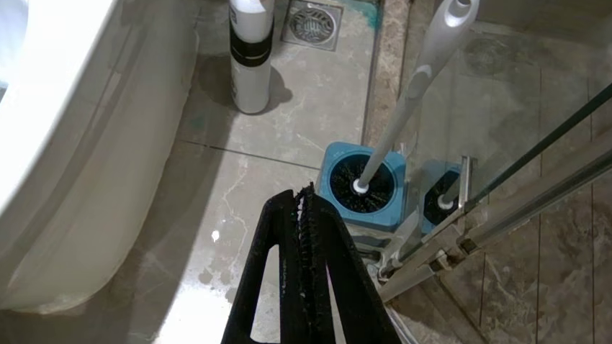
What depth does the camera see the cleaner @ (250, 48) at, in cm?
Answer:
61.7 centimetres
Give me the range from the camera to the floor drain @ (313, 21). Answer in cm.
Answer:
83.0 centimetres
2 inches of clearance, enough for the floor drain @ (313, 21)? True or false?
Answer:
false
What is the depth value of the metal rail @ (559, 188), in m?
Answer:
0.259 metres
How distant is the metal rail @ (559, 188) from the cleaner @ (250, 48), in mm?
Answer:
453 millimetres
